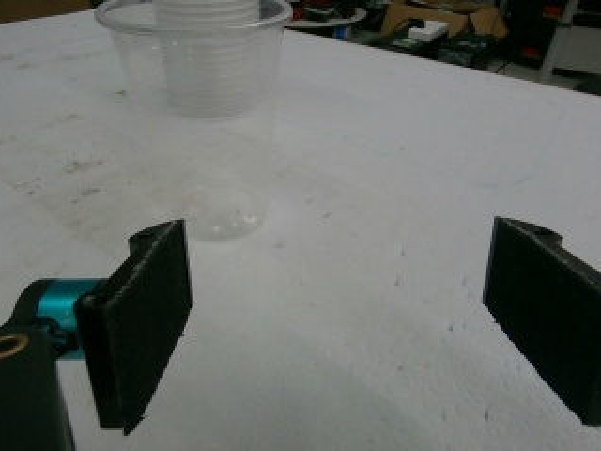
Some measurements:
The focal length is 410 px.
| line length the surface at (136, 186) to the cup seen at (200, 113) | 90 millimetres |
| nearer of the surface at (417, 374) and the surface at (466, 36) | The surface at (417, 374) |
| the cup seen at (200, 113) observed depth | 287 millimetres |
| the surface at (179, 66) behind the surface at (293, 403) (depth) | 139 millimetres |
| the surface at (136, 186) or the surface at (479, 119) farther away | The surface at (479, 119) |
